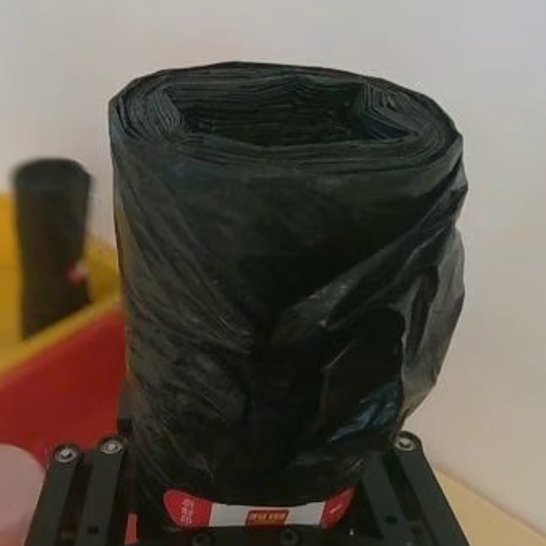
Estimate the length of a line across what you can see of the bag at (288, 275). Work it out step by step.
Real size ≈ 7.8 cm
Opposite edges: (288, 67), (288, 504)
Apparent size = 504 − 67 = 437 px
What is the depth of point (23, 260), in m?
0.411
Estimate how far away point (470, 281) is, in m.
0.313
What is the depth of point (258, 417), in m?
0.100
